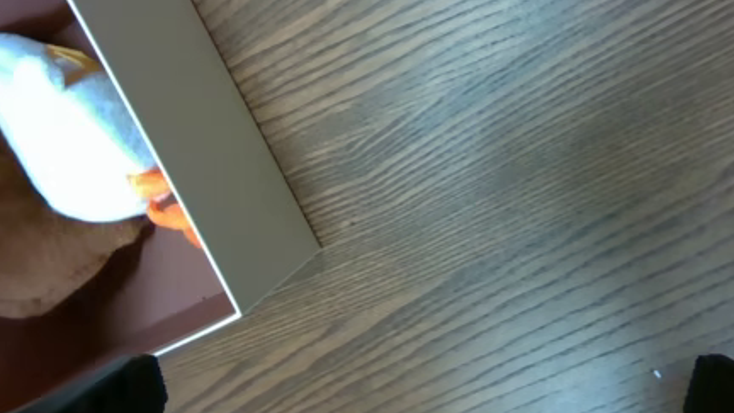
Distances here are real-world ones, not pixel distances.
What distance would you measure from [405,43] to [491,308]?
15.2cm

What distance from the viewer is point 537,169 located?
10.98 inches

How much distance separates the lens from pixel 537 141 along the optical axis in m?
0.28

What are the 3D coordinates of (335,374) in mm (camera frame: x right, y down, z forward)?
(-18, 103, 347)

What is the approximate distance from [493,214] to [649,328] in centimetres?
10.1

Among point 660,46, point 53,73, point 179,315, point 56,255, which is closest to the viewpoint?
point 660,46

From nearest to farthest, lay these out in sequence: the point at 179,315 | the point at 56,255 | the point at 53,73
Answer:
the point at 53,73
the point at 56,255
the point at 179,315

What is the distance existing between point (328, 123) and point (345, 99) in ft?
0.06

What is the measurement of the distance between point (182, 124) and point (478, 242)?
16.1cm

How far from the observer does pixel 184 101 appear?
0.896 ft

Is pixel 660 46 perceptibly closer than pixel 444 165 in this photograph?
Yes

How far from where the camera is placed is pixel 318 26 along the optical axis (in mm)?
298

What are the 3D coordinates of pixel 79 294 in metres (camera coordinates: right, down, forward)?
(-0.195, 0.060, 0.394)

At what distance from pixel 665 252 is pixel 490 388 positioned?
4.88 inches

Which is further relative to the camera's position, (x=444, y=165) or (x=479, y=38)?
(x=444, y=165)

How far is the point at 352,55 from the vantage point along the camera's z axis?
296 millimetres

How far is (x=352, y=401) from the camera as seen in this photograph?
34.8cm

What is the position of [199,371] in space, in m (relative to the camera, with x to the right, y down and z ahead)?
(-0.110, 0.109, 0.380)

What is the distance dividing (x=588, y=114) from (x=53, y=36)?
1.046 feet

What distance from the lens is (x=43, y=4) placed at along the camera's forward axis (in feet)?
1.02

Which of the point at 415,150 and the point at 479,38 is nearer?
the point at 479,38

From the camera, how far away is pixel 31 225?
0.30m

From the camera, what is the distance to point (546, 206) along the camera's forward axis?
28.2 cm
